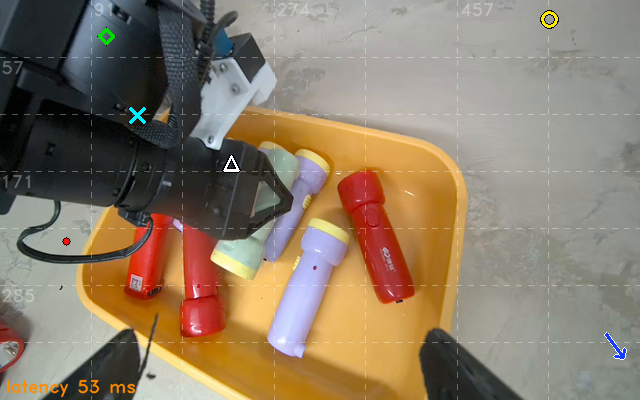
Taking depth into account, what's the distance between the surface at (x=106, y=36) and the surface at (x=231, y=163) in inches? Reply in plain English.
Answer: The segment joining the surface at (x=106, y=36) and the surface at (x=231, y=163) has a length of 4.2 inches.
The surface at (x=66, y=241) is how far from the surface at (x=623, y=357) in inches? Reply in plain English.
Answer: The actual distance between the surface at (x=623, y=357) and the surface at (x=66, y=241) is close to 24.7 inches.
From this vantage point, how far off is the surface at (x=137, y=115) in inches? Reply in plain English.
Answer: The camera sees the surface at (x=137, y=115) at a depth of 5.4 inches.
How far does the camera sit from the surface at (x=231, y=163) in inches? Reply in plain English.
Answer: The camera sees the surface at (x=231, y=163) at a depth of 8.2 inches.
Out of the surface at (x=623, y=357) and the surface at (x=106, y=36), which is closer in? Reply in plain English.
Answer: Measured from the camera, the closer of the surface at (x=623, y=357) and the surface at (x=106, y=36) is the surface at (x=106, y=36).
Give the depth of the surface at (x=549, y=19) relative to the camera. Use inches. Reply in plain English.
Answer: From the viewpoint of this photo, the surface at (x=549, y=19) is 16.4 inches away.
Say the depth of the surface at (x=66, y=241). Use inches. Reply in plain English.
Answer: From the viewpoint of this photo, the surface at (x=66, y=241) is 15.0 inches away.
